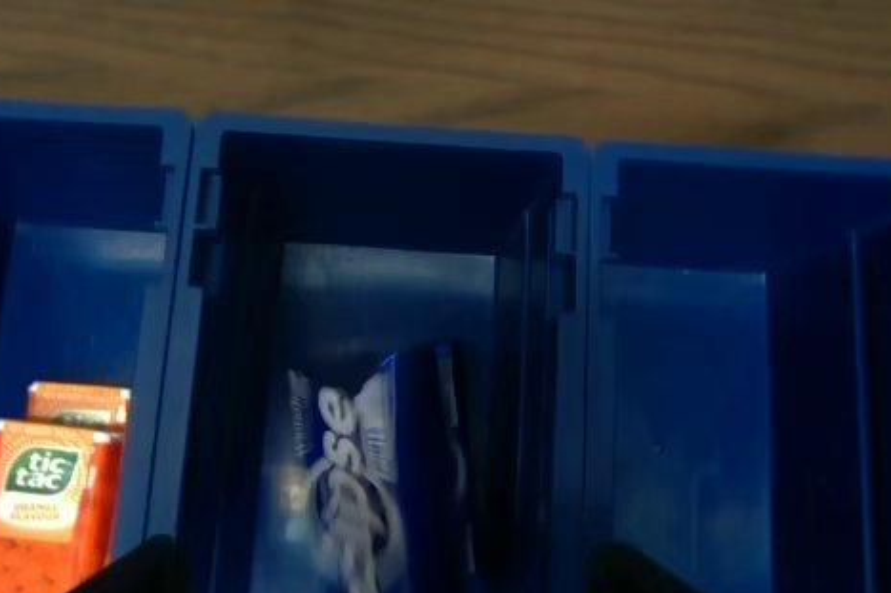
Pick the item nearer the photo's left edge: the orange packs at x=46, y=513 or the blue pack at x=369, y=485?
The orange packs

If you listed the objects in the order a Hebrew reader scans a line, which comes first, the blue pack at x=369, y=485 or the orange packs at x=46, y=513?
The blue pack

